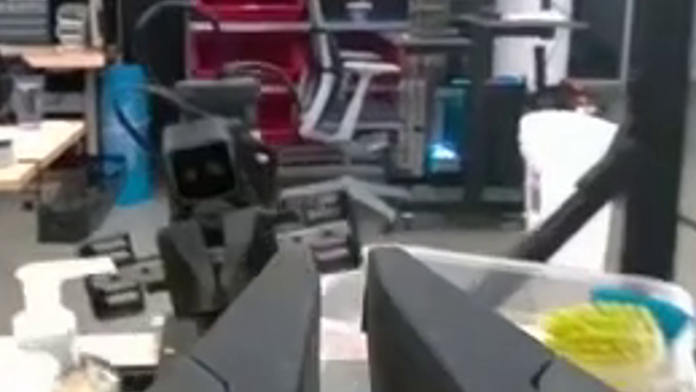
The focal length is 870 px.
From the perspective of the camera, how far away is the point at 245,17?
4.723 meters

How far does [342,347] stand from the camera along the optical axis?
1.951 ft

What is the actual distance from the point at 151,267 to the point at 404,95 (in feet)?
12.973

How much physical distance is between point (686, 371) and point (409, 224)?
3.862 m

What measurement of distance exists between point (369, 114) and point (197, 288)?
3994 mm

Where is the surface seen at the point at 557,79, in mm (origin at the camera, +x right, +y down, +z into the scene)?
(1080, -617, 4638)

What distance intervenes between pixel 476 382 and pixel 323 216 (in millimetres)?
509

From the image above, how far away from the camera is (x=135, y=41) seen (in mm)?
4798

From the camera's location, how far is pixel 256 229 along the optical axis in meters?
0.547

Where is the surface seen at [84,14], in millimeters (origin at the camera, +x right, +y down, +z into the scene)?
(-1484, -1017, 4716)

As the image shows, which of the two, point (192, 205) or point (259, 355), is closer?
point (259, 355)

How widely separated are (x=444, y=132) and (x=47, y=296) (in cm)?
425.8

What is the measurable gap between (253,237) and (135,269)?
88 mm

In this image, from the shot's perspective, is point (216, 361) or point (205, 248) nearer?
point (216, 361)

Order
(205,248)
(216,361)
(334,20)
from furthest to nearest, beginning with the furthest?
(334,20), (205,248), (216,361)

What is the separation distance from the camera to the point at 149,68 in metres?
4.859

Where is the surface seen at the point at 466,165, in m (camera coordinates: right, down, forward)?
(0.581, -0.162, 4.463)

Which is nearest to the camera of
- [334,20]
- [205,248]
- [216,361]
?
[216,361]

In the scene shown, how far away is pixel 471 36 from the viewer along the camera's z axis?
4.374 m

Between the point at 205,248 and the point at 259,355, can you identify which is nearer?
the point at 259,355

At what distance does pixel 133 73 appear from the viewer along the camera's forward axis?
4460mm

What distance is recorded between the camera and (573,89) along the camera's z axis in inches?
182.40

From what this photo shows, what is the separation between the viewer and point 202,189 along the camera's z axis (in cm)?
57.4
